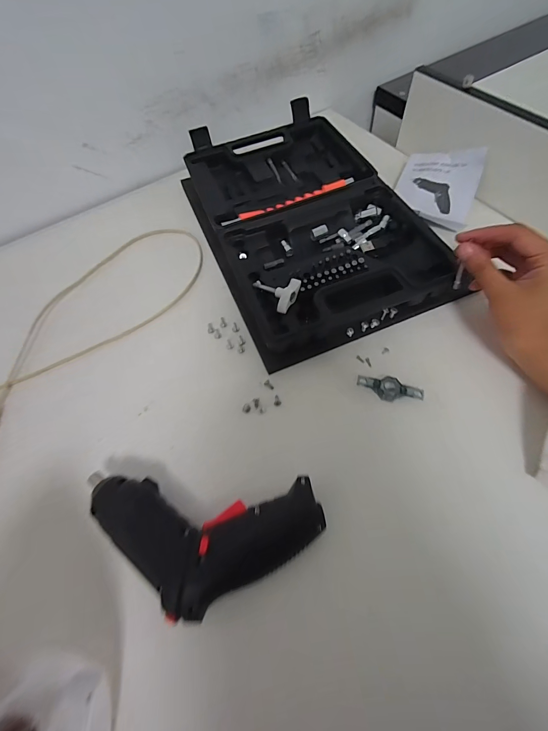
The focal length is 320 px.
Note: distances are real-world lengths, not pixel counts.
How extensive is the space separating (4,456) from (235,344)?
23.4 cm

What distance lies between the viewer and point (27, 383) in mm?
329

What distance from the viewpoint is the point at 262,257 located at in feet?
1.185

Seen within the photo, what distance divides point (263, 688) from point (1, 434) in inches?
12.18

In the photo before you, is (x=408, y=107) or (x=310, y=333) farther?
(x=408, y=107)

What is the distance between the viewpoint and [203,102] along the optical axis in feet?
1.453

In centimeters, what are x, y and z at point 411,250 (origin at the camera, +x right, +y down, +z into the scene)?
(14.7, -12.3, 34.7)

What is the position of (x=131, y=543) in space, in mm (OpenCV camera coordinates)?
(-100, 126, 229)

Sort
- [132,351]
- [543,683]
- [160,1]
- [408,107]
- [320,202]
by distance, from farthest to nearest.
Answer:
[160,1] → [408,107] → [320,202] → [132,351] → [543,683]

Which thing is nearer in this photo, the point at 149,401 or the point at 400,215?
the point at 149,401

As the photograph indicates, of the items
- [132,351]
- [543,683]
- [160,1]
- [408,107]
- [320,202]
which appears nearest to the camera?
[543,683]

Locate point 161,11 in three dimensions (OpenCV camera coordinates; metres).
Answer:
(-0.184, -0.579, 0.531)

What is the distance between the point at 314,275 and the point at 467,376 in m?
0.173

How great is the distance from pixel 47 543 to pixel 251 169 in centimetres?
46.1

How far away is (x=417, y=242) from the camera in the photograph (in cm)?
34.9

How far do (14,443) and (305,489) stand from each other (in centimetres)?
27.2

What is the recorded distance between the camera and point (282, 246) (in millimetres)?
370

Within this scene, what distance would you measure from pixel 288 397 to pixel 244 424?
49mm

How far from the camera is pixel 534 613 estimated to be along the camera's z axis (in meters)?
0.237

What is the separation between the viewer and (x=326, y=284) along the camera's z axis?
0.317 meters

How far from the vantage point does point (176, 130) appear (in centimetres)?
43.9

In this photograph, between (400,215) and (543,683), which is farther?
(400,215)

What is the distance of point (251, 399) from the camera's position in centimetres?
30.6
